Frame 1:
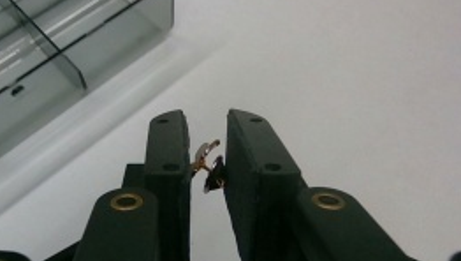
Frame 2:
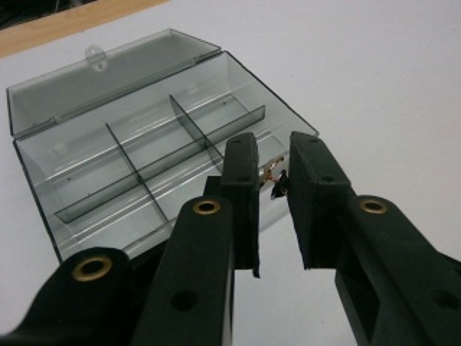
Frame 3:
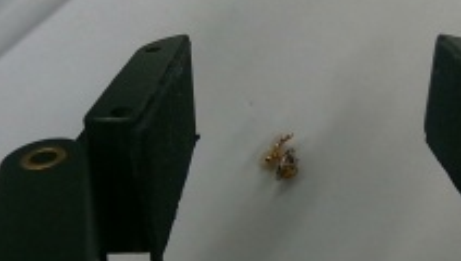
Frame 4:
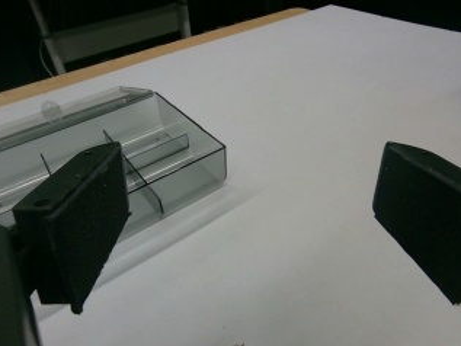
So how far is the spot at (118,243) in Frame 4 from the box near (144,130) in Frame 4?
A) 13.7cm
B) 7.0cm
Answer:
A
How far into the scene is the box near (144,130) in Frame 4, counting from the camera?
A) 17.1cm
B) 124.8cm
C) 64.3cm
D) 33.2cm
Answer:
D
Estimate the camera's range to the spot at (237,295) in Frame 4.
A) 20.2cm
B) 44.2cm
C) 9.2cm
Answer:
A
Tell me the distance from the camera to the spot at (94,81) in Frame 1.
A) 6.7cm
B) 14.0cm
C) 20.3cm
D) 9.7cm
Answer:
C
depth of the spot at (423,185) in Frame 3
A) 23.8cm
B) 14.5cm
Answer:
B
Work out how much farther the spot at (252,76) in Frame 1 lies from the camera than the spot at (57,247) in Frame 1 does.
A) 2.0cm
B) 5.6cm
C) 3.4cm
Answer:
B
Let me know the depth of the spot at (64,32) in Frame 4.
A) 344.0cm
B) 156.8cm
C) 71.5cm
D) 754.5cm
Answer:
B
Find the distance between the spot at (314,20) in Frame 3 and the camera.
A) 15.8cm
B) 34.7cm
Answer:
A
